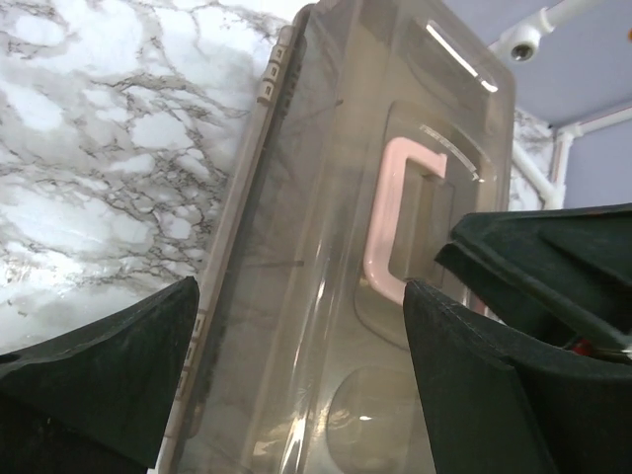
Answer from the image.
Q1. Could you check if the spot at (559,194) is closer to the camera than 100 cm?
[a] No [b] Yes
A1. b

Q2. Could you check if the spot at (347,417) is closer to the camera than 30 cm?
[a] No [b] Yes
A2. b

Q3. Could you check if the spot at (337,371) is closer to the camera than 29 cm?
[a] Yes [b] No
A3. a

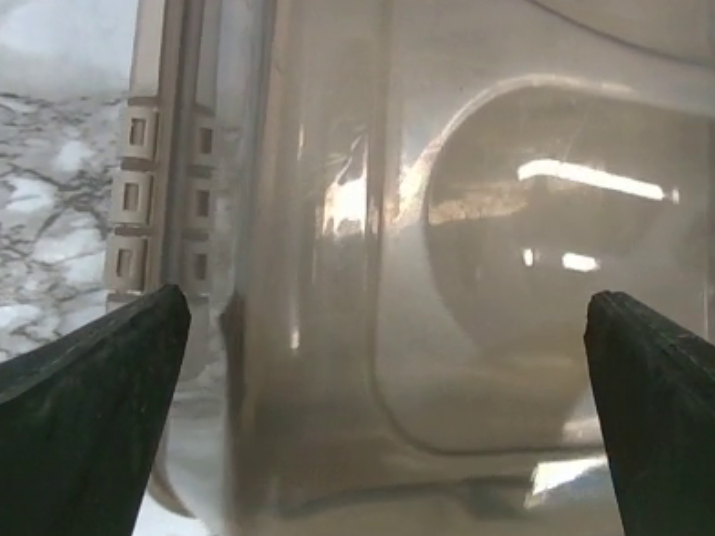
Q4. Could you check if the spot at (112,443) is closer to the camera than 30 cm?
[a] Yes [b] No
A4. a

Q5. Could you check if the spot at (393,478) is closer to the camera than 37 cm?
[a] No [b] Yes
A5. b

Q6. Could you check if the spot at (699,429) is closer to the camera than 19 cm?
[a] No [b] Yes
A6. b

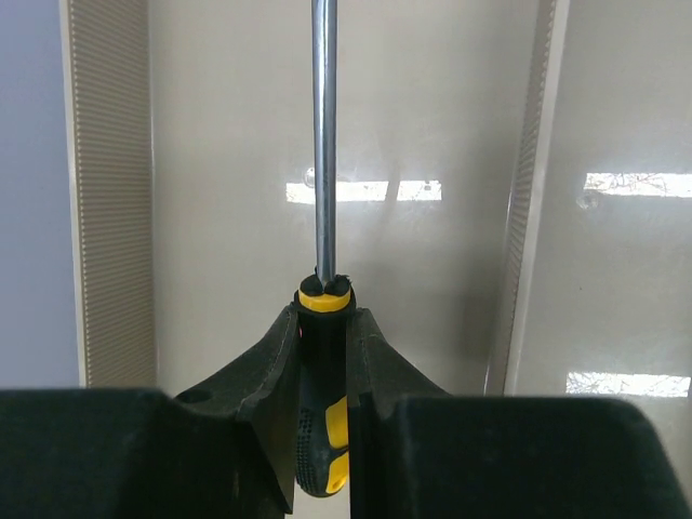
Q7. Could you check if the spot at (169,371) is closer to the camera than 40 cm?
[a] No [b] Yes
A7. b

Q8. Could you check if the spot at (417,216) is closer to the camera than 30 cm?
[a] No [b] Yes
A8. b

Q9. Could you check if the spot at (383,77) is closer to the camera than 8 cm?
[a] No [b] Yes
A9. a

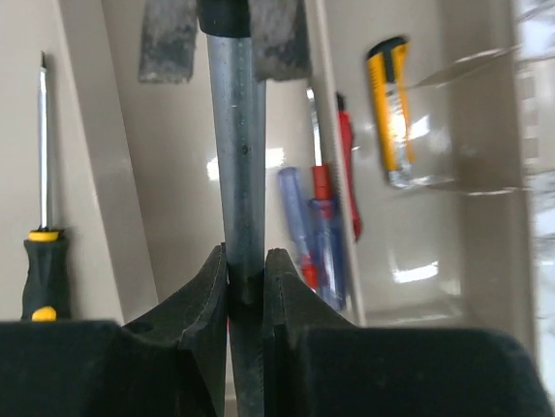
Q10. Could you check if the spot at (46,114) is closer to the camera than 30 cm?
[a] Yes [b] No
A10. a

Q11. Could you check if the spot at (332,31) is closer to the camera than 20 cm?
[a] No [b] Yes
A11. a

Q12. Could you check if the spot at (503,170) is closer to the camera than 60 cm?
[a] Yes [b] No
A12. a

